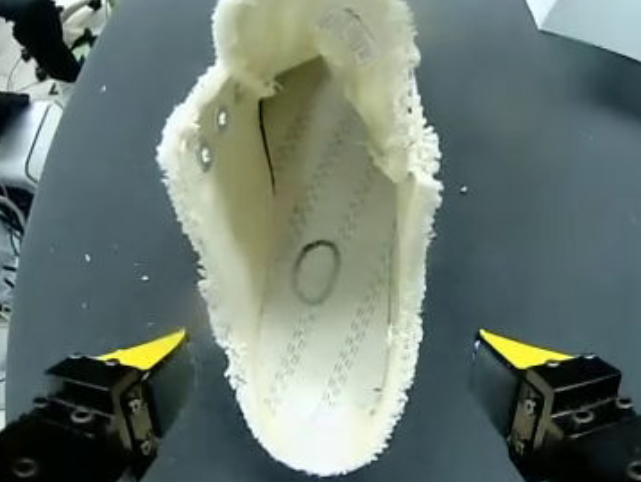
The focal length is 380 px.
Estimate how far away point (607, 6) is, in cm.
22.2
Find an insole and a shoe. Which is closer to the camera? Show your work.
Insole: pixel (324, 319), depth ≈ 17.6 cm
Shoe: pixel (296, 156), depth ≈ 20.4 cm
Depths: 17.6 < 20.4
Closer to the camera: insole
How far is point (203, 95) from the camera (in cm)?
11.2
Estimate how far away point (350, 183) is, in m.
0.201
